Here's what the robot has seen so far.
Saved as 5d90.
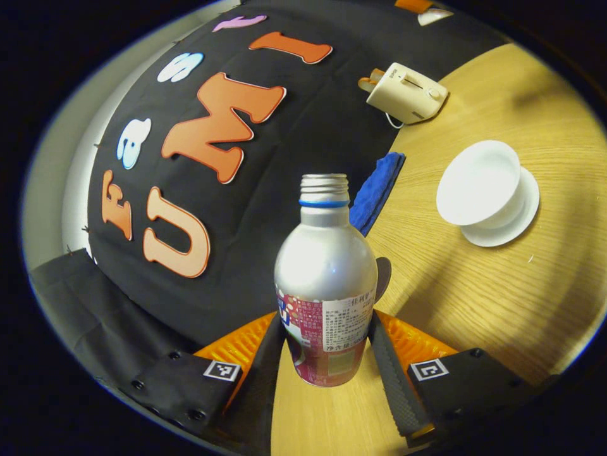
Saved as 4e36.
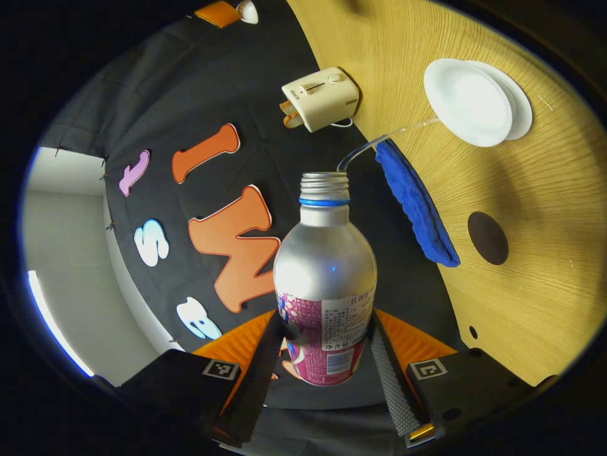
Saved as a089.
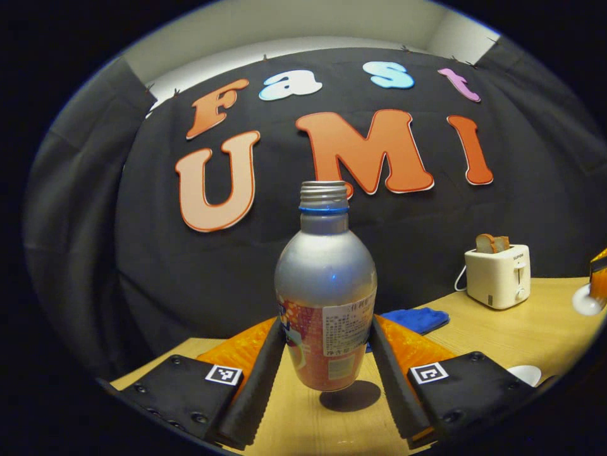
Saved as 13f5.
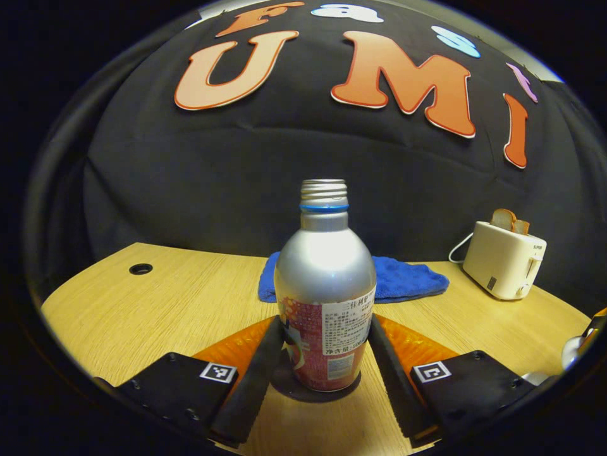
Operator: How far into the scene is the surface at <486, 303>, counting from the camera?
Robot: approximately 26.0 cm
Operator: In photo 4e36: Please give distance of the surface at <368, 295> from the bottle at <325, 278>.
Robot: approximately 3.0 cm
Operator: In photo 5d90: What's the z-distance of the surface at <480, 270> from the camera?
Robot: approximately 12.6 cm
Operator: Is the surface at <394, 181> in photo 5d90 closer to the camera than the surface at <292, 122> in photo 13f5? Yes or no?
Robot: no
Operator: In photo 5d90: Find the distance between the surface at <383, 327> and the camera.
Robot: approximately 10.7 cm
